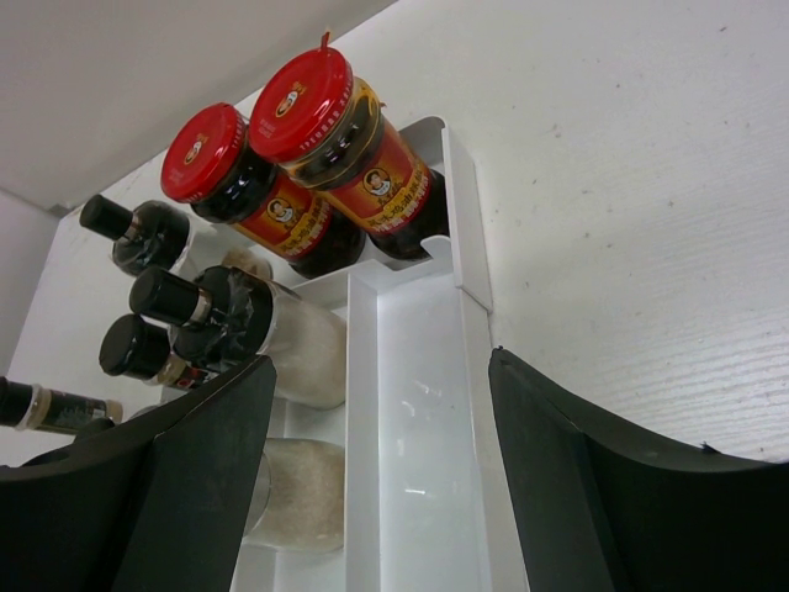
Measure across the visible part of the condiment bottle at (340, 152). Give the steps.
True size: about 12.8 cm
Edge pixels: (275, 75), (420, 245)
Size in pixels = sqrt((420 - 275)^2 + (245 - 75)^2) = 223 px
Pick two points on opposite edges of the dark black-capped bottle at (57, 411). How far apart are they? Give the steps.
True size: about 3.5 cm
Edge pixels: (53, 432), (62, 392)
Size in pixels = sqrt((62 - 53)^2 + (432 - 392)^2) = 41 px
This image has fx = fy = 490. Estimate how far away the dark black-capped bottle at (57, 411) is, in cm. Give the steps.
Distance = focal length * true size / size in pixels = 490 * 3.5 / 41 = 41.8 cm
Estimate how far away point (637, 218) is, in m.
0.27
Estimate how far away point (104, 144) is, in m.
0.69
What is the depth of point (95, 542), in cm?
6.2
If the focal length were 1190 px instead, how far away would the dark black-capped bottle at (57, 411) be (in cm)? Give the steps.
Distance = focal length * true size / size in pixels = 1190 * 3.5 / 41 = 101.6 cm
